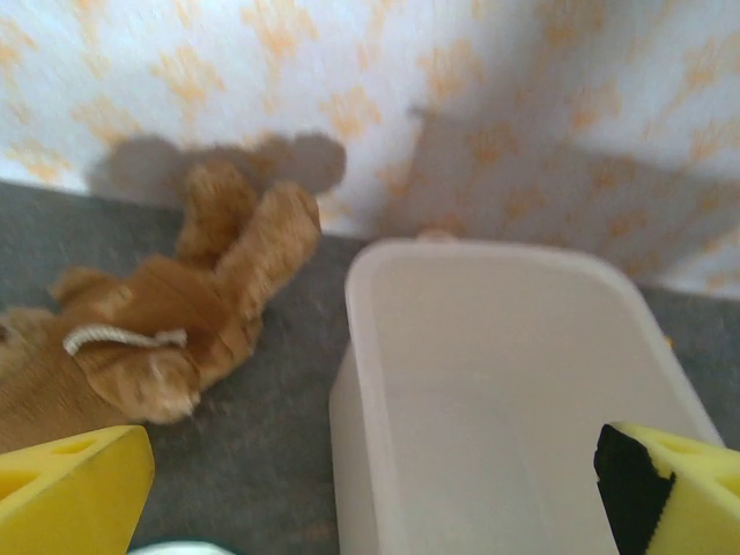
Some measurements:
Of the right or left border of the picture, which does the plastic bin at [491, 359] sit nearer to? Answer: right
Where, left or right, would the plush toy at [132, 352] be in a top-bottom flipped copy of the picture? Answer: left
